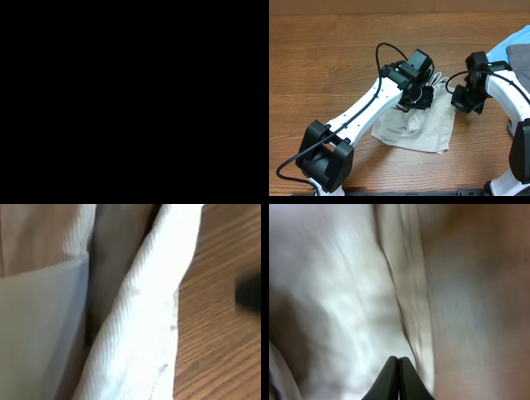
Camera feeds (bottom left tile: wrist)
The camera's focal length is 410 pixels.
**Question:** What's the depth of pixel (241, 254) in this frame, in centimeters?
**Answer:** About 26.3 centimeters

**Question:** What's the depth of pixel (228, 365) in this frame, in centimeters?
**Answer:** About 27.8 centimeters

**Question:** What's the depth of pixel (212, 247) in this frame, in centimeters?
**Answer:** About 25.1 centimeters

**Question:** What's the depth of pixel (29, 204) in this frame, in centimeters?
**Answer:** About 17.7 centimeters

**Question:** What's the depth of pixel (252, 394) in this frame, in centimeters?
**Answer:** About 29.6 centimeters

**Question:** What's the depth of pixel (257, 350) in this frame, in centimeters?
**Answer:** About 28.8 centimeters

